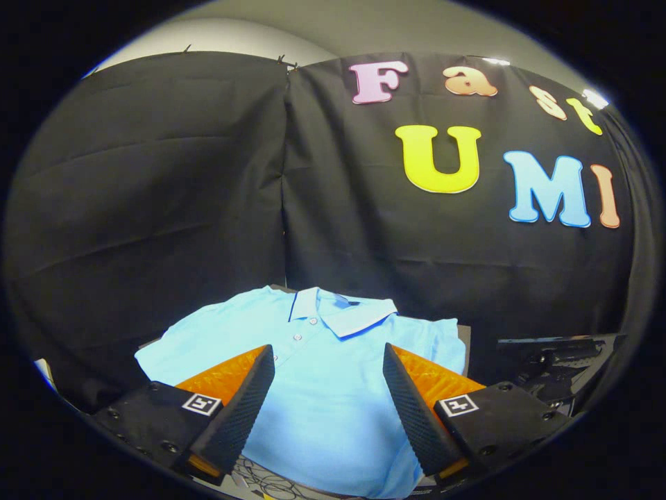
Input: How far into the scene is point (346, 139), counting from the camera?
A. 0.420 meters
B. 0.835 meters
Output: B. 0.835 meters
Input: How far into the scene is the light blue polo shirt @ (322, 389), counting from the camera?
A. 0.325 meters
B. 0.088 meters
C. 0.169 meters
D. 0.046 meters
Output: C. 0.169 meters
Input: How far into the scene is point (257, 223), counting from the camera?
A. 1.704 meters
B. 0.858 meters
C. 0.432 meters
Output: B. 0.858 meters
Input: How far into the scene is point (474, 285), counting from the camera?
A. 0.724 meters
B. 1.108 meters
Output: A. 0.724 meters
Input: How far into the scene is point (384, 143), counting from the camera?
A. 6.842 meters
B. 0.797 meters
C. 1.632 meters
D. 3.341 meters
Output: B. 0.797 meters
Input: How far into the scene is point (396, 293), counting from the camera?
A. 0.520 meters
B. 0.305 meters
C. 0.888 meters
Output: C. 0.888 meters
